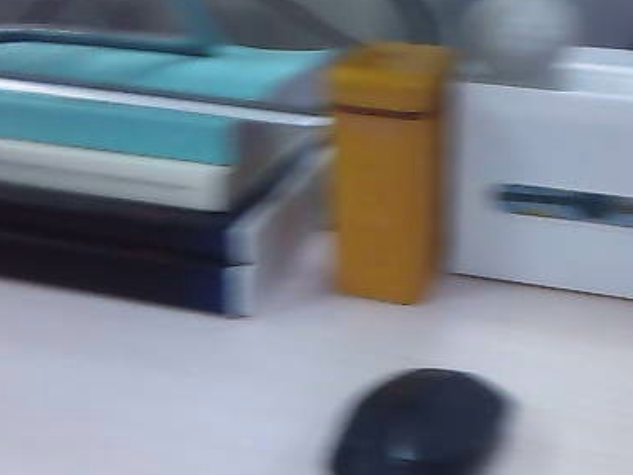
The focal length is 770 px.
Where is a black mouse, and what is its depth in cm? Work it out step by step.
Position in the image: (420, 436)
Endpoints: (360, 403), (476, 473)
Apparent span = √((476 − 360)² + (473 − 403)²) = 135 px
Actual span ≈ 5.7 cm
Depth = focal length × actual span / apparent span = 770 × 5.7 / 135 = 32.5 cm
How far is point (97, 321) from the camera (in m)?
0.430
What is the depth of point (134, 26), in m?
0.640
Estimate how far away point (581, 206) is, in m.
0.448
